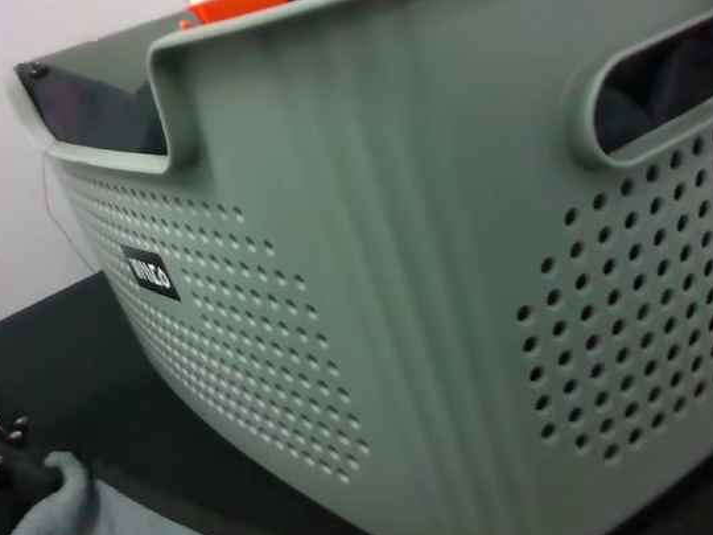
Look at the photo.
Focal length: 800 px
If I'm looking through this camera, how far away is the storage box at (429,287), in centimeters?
20.2 centimeters

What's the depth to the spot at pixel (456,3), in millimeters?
175 millimeters

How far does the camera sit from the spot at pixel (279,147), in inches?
7.8 inches

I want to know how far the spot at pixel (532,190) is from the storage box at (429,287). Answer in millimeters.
35 millimeters

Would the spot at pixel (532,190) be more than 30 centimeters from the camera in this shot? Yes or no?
No

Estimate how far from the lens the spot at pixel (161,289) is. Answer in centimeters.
32.9 centimeters

